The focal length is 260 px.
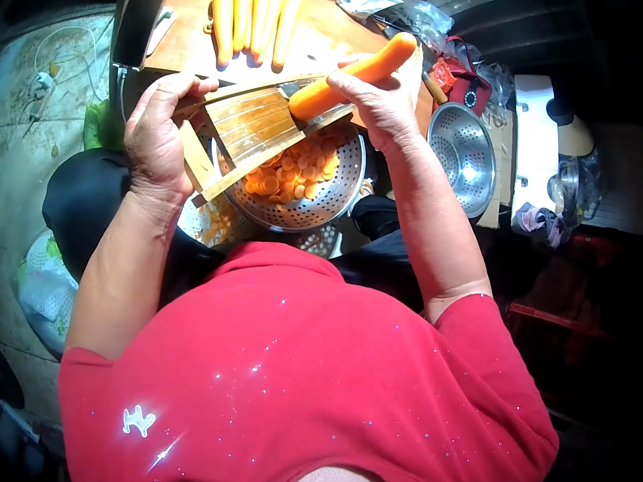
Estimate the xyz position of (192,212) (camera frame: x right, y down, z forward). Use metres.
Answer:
(-0.337, -0.071, 0.598)

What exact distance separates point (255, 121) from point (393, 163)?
165mm

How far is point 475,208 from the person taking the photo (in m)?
0.73

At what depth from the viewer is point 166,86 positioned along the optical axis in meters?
0.14

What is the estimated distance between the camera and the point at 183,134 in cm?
19.2

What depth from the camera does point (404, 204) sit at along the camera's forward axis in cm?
28.8

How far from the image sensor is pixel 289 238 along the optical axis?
2.549ft

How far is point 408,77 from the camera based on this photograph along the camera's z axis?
49.1 cm

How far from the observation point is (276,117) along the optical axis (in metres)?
0.29

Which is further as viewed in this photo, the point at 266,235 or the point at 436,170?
the point at 266,235

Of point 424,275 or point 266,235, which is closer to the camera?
point 424,275

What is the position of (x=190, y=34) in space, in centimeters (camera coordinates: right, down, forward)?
(-25.8, -39.5, 31.8)

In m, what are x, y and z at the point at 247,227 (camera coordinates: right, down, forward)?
(-0.211, -0.038, 0.702)

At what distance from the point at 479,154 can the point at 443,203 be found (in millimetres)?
726

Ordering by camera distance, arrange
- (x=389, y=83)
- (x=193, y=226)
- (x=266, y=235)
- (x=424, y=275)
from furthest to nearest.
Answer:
(x=266, y=235) → (x=193, y=226) → (x=424, y=275) → (x=389, y=83)

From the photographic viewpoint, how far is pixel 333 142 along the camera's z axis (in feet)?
1.93

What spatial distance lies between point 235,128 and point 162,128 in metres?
0.10

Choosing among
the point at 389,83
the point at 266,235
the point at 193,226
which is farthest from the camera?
the point at 266,235

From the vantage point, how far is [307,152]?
53.1 centimetres

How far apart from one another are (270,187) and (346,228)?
0.37m

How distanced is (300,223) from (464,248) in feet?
1.15

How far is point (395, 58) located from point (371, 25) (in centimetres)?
47.3
